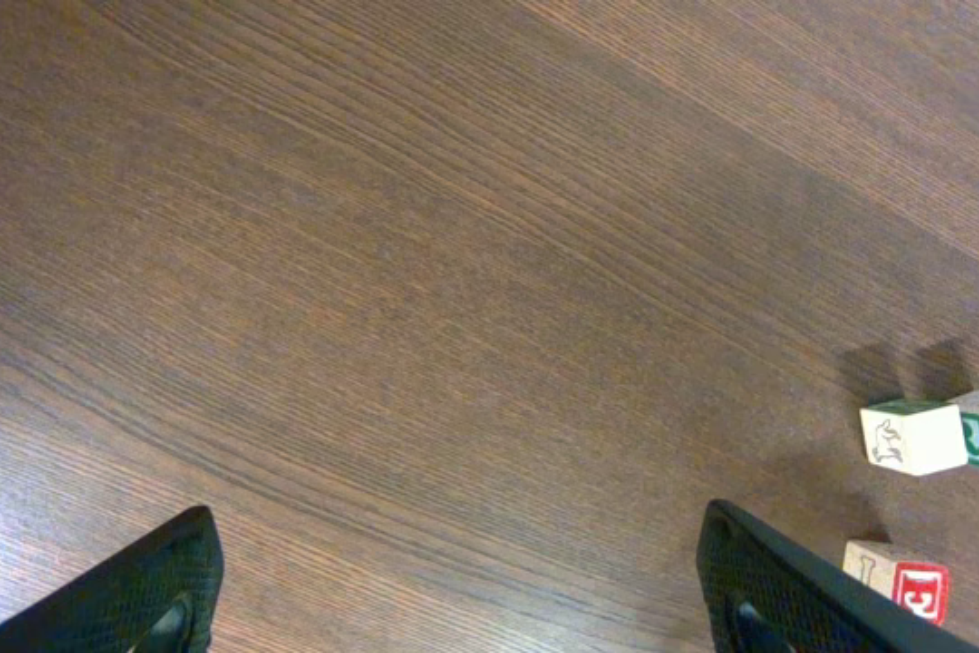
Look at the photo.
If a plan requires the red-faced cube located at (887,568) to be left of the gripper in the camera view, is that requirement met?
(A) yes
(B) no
(B) no
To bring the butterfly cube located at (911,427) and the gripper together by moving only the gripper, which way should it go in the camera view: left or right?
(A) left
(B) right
(B) right
